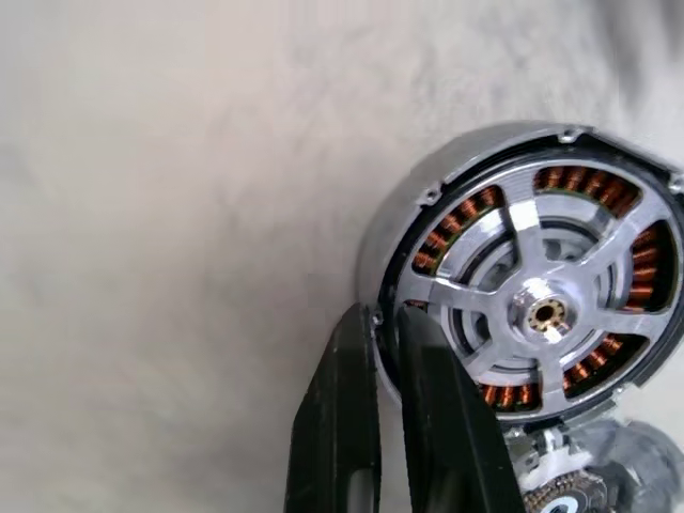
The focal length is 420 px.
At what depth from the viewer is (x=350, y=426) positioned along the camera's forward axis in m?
0.065

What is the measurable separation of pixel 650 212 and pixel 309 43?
0.099 m

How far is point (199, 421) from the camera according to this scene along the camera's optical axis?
119 millimetres

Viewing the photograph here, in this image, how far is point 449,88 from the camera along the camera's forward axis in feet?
0.448

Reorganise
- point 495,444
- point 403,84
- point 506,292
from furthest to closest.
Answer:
1. point 403,84
2. point 506,292
3. point 495,444

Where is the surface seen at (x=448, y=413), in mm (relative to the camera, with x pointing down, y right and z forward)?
(25, 18, 67)

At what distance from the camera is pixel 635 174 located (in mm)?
92

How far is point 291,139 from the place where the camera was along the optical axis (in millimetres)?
123

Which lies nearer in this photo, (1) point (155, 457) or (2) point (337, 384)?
(2) point (337, 384)

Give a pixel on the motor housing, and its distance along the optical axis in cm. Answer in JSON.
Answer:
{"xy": [426, 202], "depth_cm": 9.3}

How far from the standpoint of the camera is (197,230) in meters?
0.118

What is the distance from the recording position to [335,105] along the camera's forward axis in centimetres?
12.6

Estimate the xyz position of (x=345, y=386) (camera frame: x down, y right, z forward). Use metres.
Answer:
(0.022, 0.001, 0.071)

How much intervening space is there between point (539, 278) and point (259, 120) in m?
0.085

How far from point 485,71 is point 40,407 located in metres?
0.164

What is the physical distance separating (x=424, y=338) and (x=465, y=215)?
31 mm

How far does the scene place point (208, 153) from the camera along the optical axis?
117 mm

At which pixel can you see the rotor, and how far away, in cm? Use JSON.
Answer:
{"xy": [545, 312], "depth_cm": 10.0}
